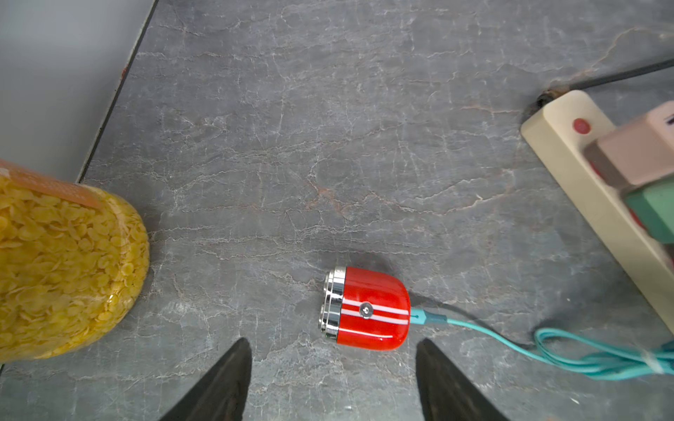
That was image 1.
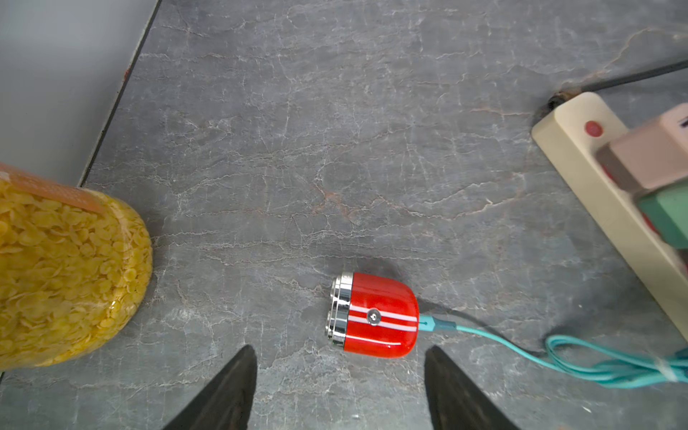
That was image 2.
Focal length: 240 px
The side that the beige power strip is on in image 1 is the right.
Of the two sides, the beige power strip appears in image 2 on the right.
